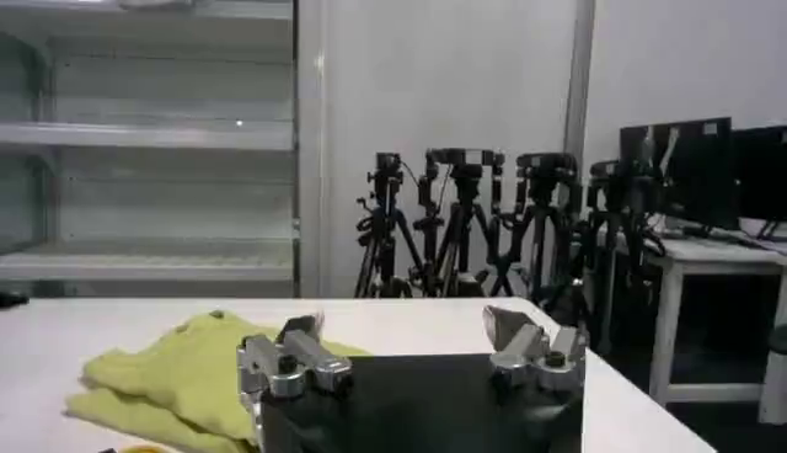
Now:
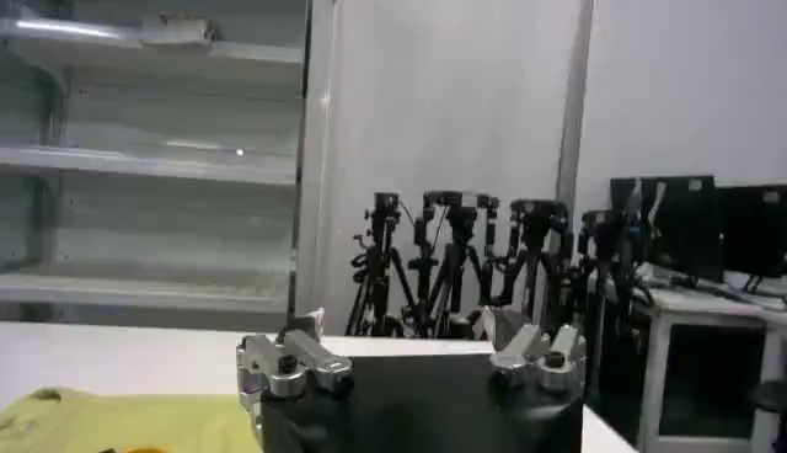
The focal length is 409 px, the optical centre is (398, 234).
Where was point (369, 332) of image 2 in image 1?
[377, 295]
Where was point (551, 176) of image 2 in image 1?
[558, 127]
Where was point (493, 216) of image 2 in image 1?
[499, 172]
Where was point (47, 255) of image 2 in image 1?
[52, 234]
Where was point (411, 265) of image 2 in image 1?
[416, 226]
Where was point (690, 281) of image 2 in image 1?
[703, 230]
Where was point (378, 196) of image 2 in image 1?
[379, 156]
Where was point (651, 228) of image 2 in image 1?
[663, 177]
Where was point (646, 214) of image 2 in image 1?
[658, 163]
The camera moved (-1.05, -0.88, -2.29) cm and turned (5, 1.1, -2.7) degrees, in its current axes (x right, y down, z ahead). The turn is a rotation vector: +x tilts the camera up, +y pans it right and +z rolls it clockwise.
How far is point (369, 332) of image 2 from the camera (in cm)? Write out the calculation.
Match in image 1: (377, 295)
Lens distortion: small
Corrected for the turn = (377, 295) rotated by (-5, -1.1, 2.7) degrees = (365, 331)
Parallax in x = 365 − 369 = -4 px, too small to triangulate
Depth ≈ 125.2 cm
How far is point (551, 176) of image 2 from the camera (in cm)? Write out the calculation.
Match in image 1: (558, 127)
Lens distortion: small
Corrected for the turn = (558, 127) rotated by (-5, -1.1, 2.7) degrees = (550, 172)
Parallax in y = 172 − 176 = -4 px, too small to triangulate
Depth ≈ 186.0 cm
